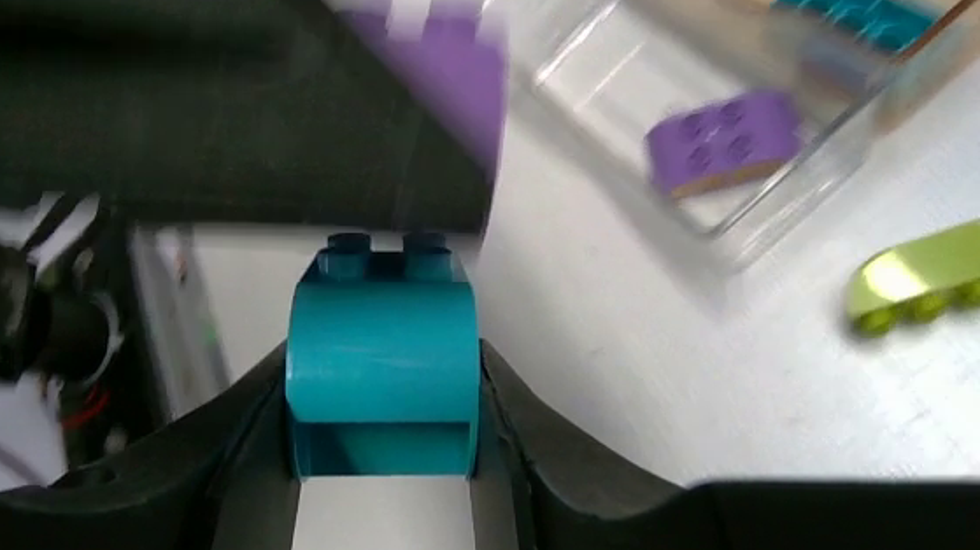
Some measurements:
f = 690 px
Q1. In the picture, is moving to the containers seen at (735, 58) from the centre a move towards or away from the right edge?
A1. towards

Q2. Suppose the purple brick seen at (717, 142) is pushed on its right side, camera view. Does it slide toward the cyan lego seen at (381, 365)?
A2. yes

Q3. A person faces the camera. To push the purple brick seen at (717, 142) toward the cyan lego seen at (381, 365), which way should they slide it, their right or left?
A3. right

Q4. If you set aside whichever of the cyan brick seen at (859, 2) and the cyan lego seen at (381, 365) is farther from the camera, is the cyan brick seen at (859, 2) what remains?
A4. no

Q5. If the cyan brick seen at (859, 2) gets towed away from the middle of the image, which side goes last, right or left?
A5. left

